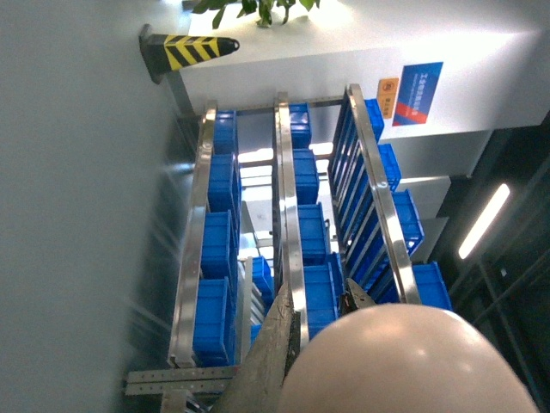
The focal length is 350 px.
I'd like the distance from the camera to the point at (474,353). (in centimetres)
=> 7.2
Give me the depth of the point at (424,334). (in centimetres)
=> 7.5
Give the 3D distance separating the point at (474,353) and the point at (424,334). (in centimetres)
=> 1.0
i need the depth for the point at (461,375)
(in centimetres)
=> 6.9
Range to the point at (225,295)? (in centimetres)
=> 178.9
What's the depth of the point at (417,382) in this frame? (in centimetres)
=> 6.9
